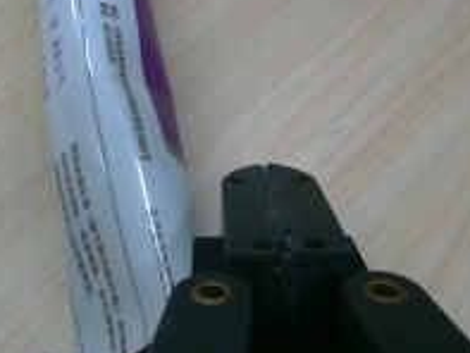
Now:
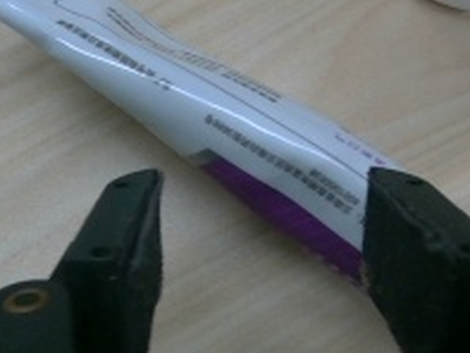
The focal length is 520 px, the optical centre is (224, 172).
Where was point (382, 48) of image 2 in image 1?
out of view
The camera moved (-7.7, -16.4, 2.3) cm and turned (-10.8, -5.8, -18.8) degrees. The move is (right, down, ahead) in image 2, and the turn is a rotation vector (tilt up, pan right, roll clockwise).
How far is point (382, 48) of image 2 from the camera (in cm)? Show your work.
Same point in image 1: out of view, so can't triangulate
Depth ~ 16.2 cm
